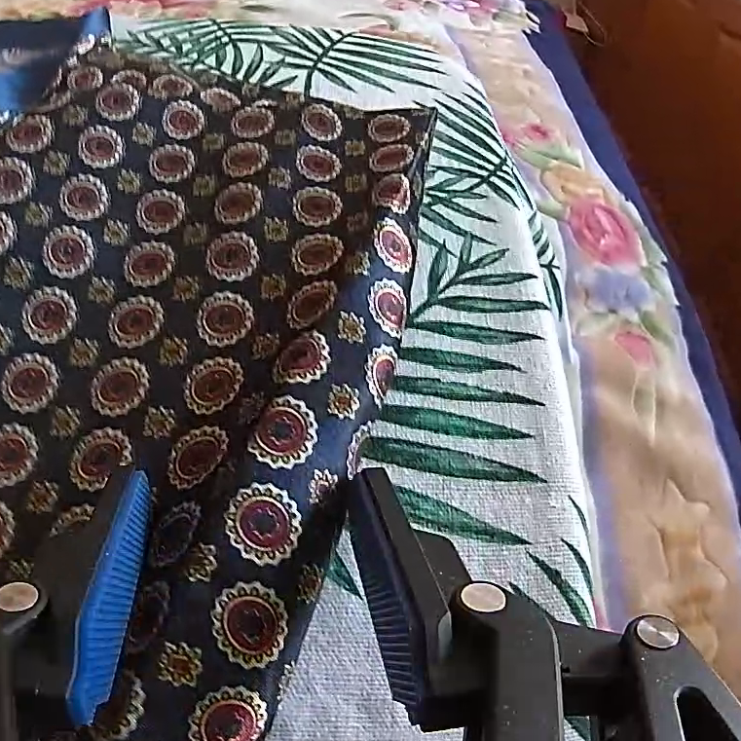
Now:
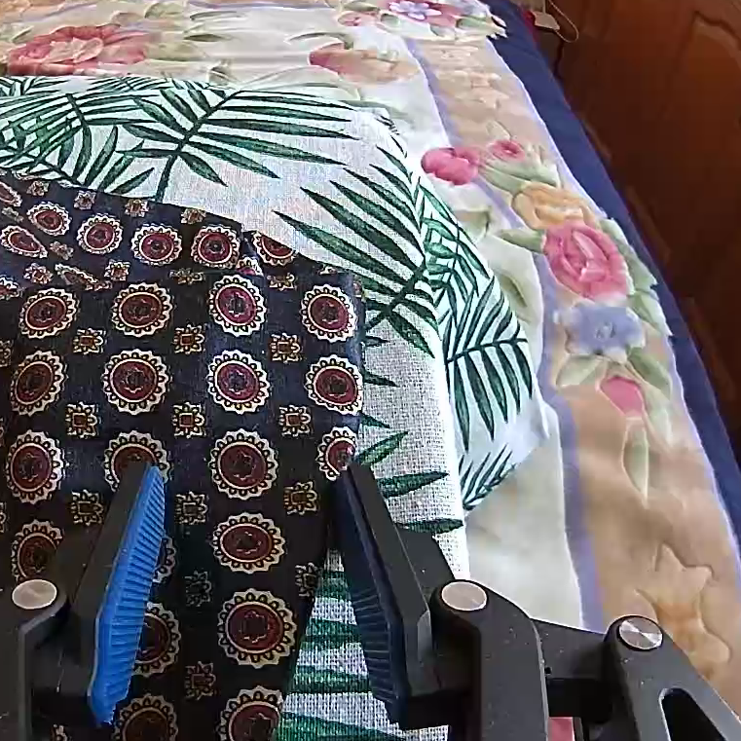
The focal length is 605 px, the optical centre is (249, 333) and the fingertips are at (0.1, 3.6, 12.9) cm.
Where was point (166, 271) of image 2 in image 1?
[333, 143]
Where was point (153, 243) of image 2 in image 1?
[317, 122]
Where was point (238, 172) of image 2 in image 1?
[363, 86]
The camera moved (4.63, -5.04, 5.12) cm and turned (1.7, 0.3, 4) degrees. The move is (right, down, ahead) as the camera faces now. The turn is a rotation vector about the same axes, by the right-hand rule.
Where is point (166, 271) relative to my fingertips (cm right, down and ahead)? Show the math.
In image 1: (333, 143)
Lens distortion: small
Corrected for the turn = (333, 143) rotated by (-1.7, -0.3, -4) degrees = (316, 157)
Disparity in x = 316 − 166 = 150 px
Pixels from centre = 316 − 249 = 67 px
Depth = (focal length × move right − pixels from centre × move ahead) / disparity = (605 × 4.63 − 67 × 5.12) / 150 = (2801.15 − 343.04) / 150 = 2458.11 / 150 = 16.4 cm
Right of the camera = (x − centre x) × depth / focal length = (166 − 249) × 16.4 / 605 = -2.2 cm
Down from the camera = (y − centre y) × depth / focal length = (271 − 333) × 16.4 / 605 = -1.7 cm
Offset = (right, down, depth) − fingertips = (-2.2, -1.7, 16.4) − (0.1, 3.6, 12.9) = (-2.3, -5.3, 3.5) cm
Is that point where the fingertips would close? no
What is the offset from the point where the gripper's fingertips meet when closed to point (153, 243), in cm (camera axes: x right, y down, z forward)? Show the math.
In image 1: (317, 122)
Lens distortion: small
Corrected for the turn = (317, 122) rotated by (-1.7, -0.3, -4) degrees = (299, 138)
Disparity in x = 299 − 153 = 146 px
Pixels from centre = 299 − 249 = 50 px
Depth = (focal length × move right − pixels from centre × move ahead) / disparity = (605 × 4.63 − 50 × 5.12) / 146 = (2801.15 − 256) / 146 = 2545.15 / 146 = 17.4 cm
Right of the camera = (x − centre x) × depth / focal length = (153 − 249) × 17.4 / 605 = -2.8 cm
Down from the camera = (y − centre y) × depth / focal length = (243 − 333) × 17.4 / 605 = -2.6 cm
Offset = (right, down, depth) − fingertips = (-2.8, -2.6, 17.4) − (0.1, 3.6, 12.9) = (-2.9, -6.2, 4.5) cm
Is that point where the fingertips would close? no
